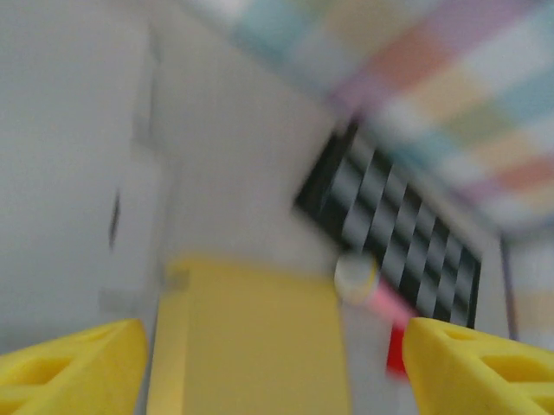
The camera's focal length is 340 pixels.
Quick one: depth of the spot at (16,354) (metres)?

That's 0.070 m.

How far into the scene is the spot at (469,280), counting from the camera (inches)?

It's about 22.2 in away.

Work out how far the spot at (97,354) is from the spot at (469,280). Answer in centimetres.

Just about 62.0 cm.

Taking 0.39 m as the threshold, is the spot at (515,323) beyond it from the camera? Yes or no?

Yes.

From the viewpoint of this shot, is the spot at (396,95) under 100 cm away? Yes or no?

Yes.

